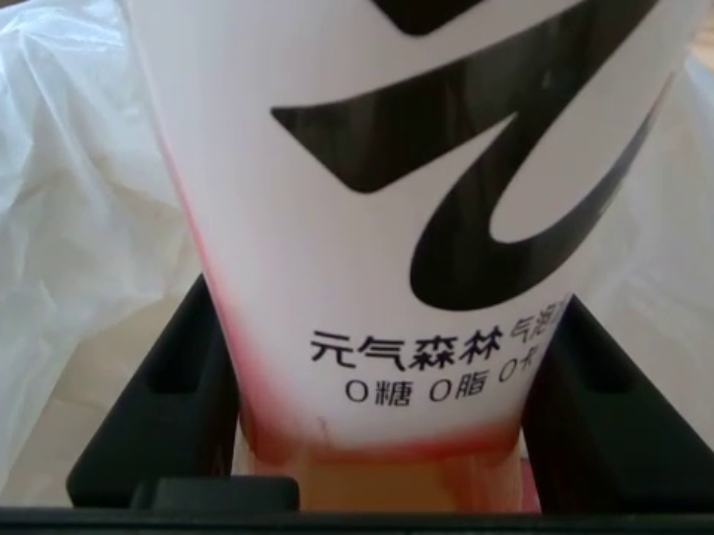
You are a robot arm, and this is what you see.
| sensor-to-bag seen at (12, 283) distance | 5 in |
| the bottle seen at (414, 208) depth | 2 in |
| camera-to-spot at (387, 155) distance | 2 in |
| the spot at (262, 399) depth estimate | 3 in |
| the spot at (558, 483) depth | 3 in |
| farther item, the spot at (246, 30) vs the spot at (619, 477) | the spot at (619, 477) |
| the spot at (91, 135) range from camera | 5 in |
